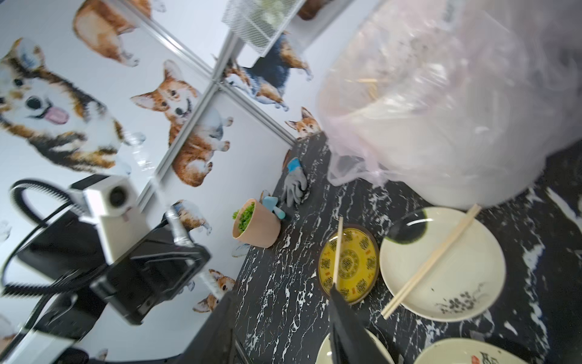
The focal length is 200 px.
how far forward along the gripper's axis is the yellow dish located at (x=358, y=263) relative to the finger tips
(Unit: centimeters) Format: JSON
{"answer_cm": 23.3}
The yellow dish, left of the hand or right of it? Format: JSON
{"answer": "right"}
